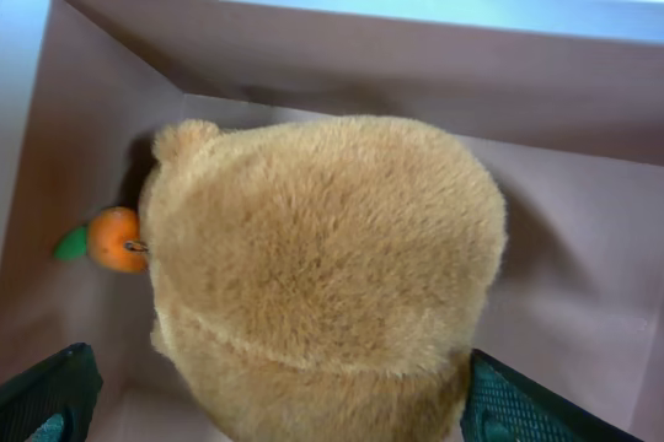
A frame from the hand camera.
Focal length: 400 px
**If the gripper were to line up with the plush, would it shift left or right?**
right

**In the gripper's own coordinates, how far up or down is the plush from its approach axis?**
up: 1.5 inches

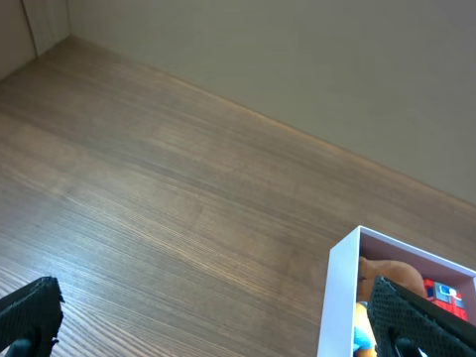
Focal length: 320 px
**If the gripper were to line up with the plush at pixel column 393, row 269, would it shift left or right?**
right

